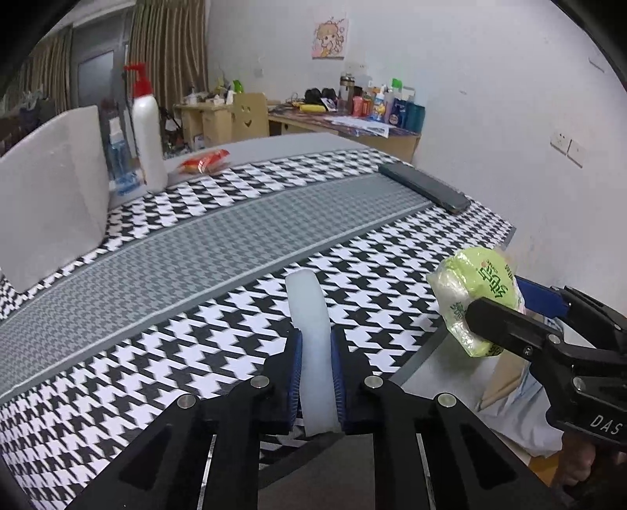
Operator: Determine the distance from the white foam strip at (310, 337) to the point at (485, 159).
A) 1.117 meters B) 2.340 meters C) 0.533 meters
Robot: A
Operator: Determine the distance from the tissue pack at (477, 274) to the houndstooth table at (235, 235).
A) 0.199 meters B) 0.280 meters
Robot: A
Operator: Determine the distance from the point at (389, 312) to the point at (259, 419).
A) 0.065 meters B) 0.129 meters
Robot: B
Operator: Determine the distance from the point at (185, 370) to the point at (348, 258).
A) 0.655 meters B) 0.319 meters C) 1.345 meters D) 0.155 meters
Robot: D
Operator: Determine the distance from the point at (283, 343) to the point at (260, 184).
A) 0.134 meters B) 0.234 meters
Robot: B
